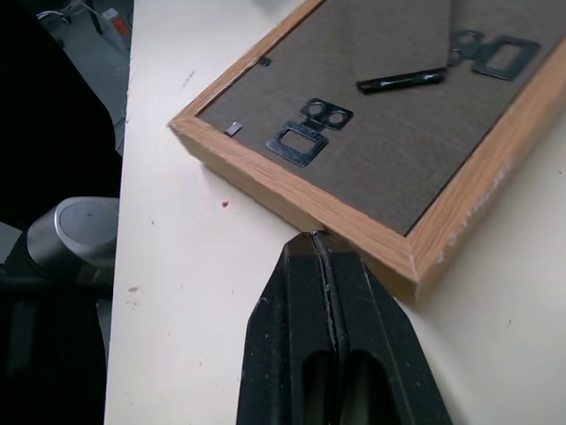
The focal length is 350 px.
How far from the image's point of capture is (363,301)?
2.53 inches

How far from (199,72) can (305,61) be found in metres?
0.089

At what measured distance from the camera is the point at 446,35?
0.428ft

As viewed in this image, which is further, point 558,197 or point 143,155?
point 143,155

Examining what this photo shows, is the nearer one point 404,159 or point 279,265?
point 279,265

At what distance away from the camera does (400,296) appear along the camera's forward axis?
0.103m

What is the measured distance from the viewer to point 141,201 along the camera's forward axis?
169 mm

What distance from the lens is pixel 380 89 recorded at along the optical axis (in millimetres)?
130

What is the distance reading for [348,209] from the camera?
107mm

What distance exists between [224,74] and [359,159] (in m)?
0.085

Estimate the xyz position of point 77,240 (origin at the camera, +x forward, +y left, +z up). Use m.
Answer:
(0.309, 0.180, -0.025)

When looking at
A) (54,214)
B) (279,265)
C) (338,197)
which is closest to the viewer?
(279,265)

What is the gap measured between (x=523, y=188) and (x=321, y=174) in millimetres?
69

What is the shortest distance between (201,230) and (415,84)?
10.2 cm

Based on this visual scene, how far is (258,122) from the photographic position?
0.141 meters

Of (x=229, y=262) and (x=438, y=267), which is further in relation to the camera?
(x=229, y=262)

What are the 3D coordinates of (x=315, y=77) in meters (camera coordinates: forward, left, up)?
(0.147, -0.015, 0.057)

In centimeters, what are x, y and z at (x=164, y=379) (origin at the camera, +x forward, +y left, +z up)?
(12.0, 3.9, -5.8)

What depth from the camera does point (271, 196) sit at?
0.126 m

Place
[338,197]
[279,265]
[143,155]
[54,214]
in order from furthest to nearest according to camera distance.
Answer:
1. [54,214]
2. [143,155]
3. [338,197]
4. [279,265]

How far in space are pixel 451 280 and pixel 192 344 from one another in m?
0.090

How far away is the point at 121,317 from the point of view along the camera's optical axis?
5.43 inches
